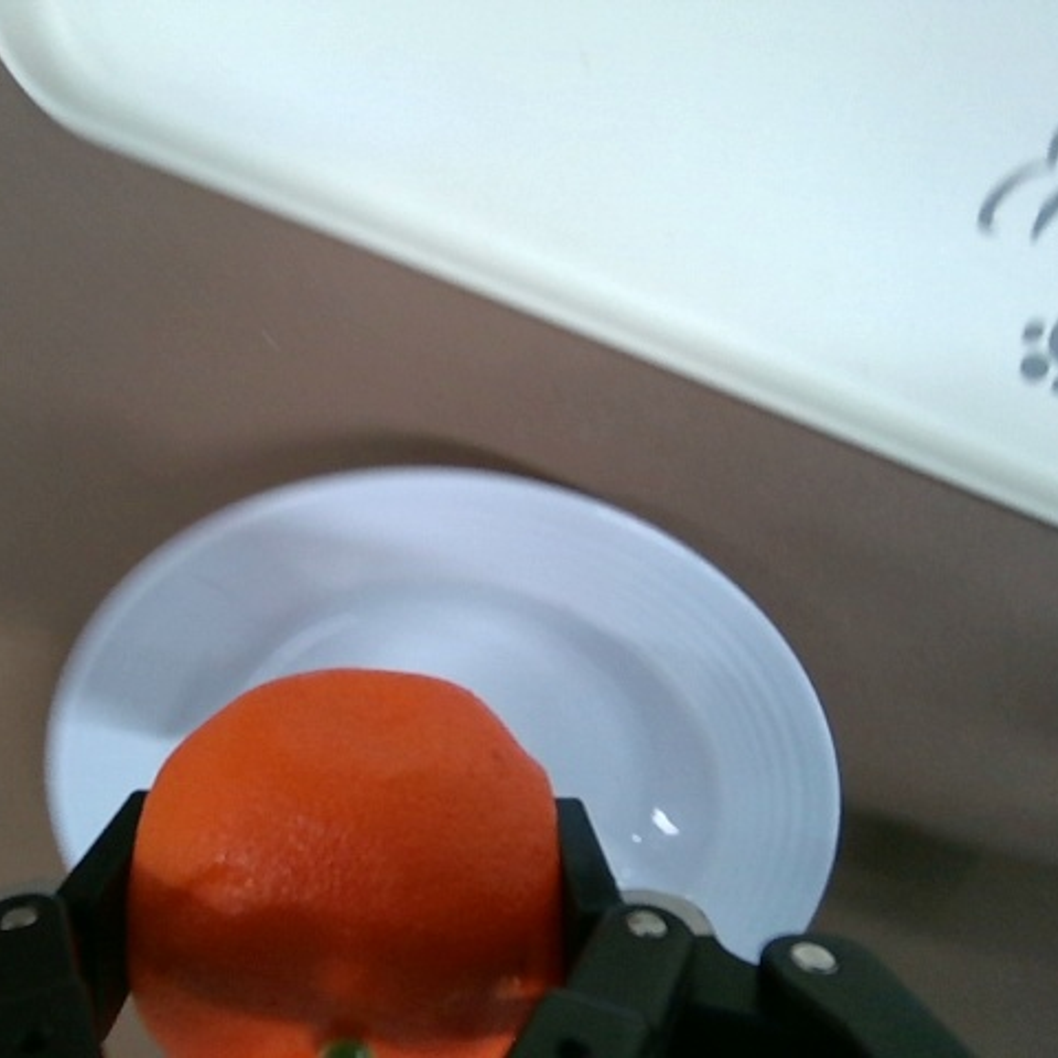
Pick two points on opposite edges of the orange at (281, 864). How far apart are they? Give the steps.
True size ≈ 6.2 cm
Opposite edges: (133, 864), (558, 864)
Size in pixels = 558 − 133 = 425 px
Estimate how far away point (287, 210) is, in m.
0.206
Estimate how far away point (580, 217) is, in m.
0.202
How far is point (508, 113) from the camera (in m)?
0.195
